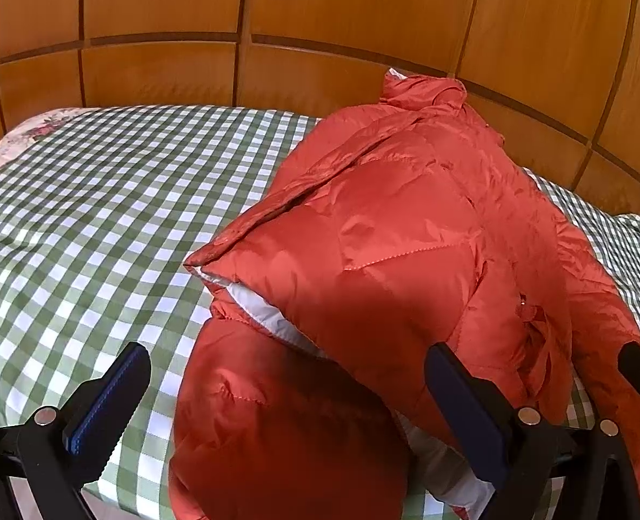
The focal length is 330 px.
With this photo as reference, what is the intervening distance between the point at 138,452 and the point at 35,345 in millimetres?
117

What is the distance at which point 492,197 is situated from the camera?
0.250 meters

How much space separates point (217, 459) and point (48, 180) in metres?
0.405

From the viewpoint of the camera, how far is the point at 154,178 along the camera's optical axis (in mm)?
348

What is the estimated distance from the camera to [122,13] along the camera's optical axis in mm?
428

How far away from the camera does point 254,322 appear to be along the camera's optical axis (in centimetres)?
19.1

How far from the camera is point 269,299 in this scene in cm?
14.6

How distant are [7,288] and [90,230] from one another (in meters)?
0.104

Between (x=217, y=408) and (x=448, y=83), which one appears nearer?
(x=217, y=408)

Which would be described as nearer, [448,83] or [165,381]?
[165,381]

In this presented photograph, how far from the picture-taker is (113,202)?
0.993ft

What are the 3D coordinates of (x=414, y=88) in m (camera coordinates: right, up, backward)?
(0.157, 0.271, -0.465)

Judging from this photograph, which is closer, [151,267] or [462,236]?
[462,236]

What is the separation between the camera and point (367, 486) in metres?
0.125

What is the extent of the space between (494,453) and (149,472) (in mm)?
176

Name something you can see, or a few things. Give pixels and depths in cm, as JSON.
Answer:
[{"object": "green-and-white checked cloth", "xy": [61, 211], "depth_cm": 27.4}]

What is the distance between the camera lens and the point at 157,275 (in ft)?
0.815

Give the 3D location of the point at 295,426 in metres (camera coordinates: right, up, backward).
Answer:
(-0.010, -0.078, -0.142)
